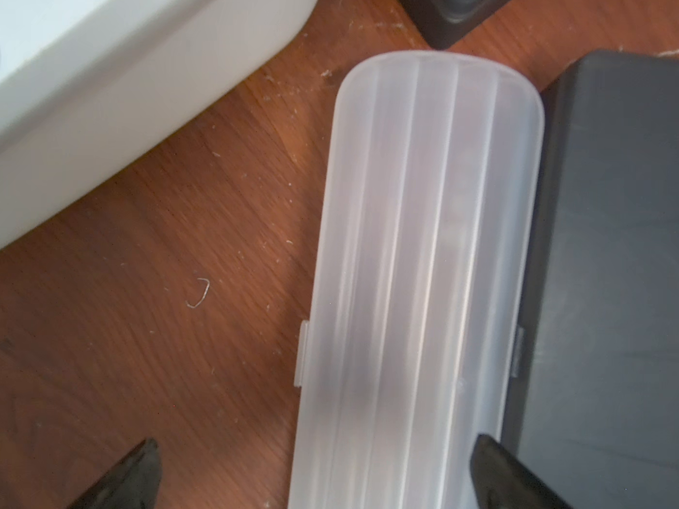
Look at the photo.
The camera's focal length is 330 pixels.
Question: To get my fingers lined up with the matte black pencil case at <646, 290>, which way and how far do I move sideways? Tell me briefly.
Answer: Probably 10.8 centimeters to the right.

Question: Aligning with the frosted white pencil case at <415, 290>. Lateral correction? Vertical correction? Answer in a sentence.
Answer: The offset is 4.0 centimeters to the right and 1.8 centimeters up.

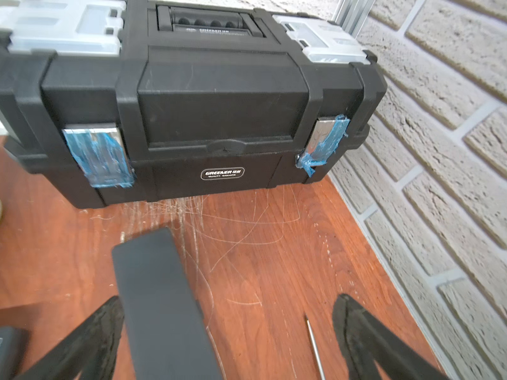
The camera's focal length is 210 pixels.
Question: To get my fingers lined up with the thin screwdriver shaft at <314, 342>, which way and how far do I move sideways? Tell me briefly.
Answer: Probably 9.4 centimeters to the right.

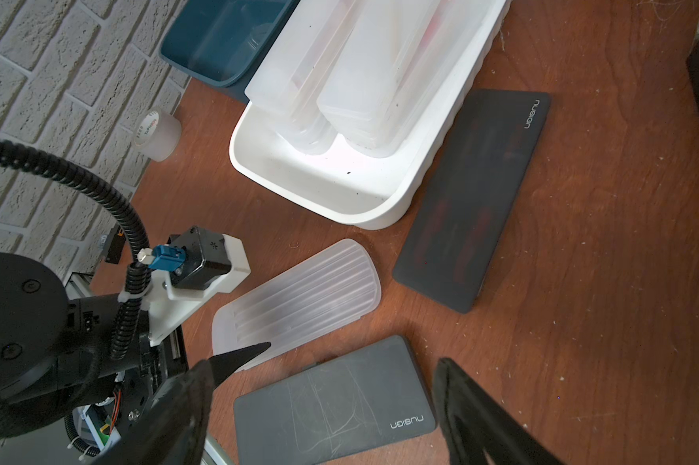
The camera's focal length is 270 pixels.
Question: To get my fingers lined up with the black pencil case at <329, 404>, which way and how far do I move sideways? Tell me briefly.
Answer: Probably 0.3 centimeters to the right.

